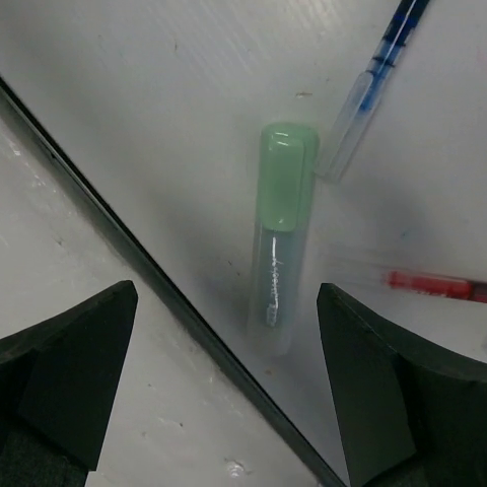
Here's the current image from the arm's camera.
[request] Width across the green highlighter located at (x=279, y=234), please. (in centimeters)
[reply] 2.5
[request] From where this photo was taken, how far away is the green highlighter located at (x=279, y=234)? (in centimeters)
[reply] 19.5
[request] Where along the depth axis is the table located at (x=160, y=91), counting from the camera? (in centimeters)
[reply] 17.9
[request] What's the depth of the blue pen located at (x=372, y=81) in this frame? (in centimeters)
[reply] 16.2
